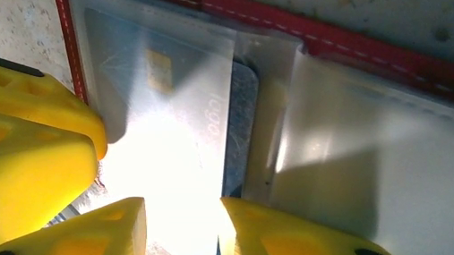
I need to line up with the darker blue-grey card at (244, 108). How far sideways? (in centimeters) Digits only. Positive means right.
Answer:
+1.2
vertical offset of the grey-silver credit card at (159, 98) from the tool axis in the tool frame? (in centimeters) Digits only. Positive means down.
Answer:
-2.8
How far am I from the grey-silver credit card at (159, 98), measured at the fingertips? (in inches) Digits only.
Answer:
1.2
